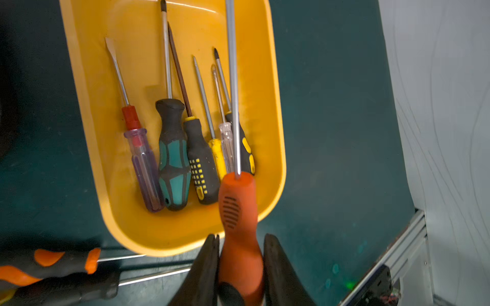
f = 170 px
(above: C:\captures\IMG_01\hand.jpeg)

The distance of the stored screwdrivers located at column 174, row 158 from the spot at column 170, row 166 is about 0.3 in.
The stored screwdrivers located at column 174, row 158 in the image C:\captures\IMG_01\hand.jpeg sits 6.7 in from the camera.
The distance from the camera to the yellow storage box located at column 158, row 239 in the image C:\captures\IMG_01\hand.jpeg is 5.8 in.
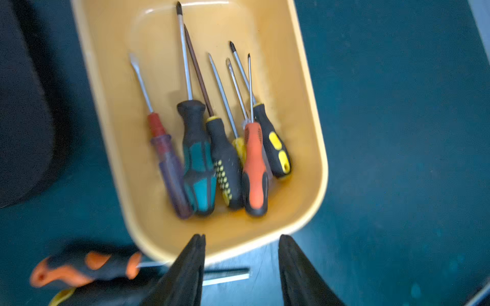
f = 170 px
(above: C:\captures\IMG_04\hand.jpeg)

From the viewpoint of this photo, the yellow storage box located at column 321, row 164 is 5.9 in away.
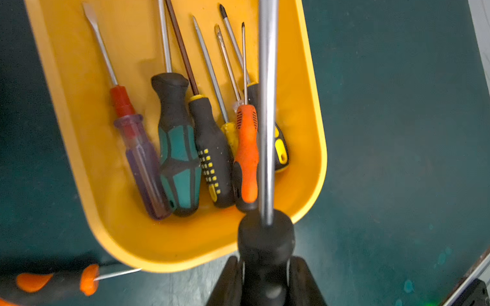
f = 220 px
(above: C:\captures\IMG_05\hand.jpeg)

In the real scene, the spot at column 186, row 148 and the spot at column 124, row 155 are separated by 1.9 in, point to point.
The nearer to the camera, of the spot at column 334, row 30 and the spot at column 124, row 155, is the spot at column 124, row 155.
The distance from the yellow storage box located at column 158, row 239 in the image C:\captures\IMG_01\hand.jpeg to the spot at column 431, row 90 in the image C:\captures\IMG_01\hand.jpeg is 22.2 in.
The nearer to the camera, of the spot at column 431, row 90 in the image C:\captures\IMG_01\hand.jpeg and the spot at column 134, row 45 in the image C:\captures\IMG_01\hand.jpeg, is the spot at column 134, row 45 in the image C:\captures\IMG_01\hand.jpeg.
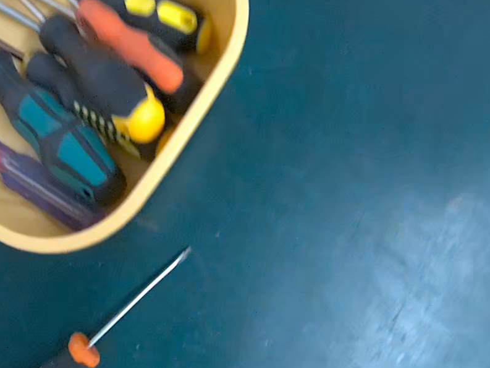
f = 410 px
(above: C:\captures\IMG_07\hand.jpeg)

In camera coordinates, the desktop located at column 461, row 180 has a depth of 10.1 in.
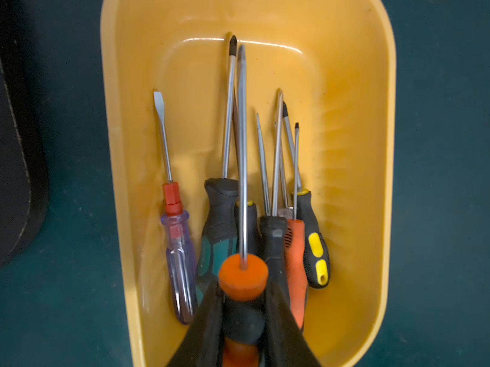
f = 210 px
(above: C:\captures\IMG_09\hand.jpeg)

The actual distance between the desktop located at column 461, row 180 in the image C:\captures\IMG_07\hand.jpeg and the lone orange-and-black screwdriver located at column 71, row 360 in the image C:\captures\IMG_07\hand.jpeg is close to 9.2 in.
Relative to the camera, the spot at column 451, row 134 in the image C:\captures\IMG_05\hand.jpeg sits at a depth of 12.0 in.
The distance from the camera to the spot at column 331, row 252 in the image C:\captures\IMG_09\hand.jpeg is 7.2 in.
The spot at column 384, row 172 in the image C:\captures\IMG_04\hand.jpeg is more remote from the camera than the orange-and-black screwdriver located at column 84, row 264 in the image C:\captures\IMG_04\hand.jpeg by 3.3 in.
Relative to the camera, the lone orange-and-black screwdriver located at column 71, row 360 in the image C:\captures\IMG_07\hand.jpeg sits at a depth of 7.9 in.
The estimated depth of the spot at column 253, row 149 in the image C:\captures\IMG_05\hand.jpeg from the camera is 7.1 in.
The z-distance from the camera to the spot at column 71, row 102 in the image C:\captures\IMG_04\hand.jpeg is 6.7 in.
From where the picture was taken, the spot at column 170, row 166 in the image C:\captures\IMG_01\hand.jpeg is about 6.6 in away.
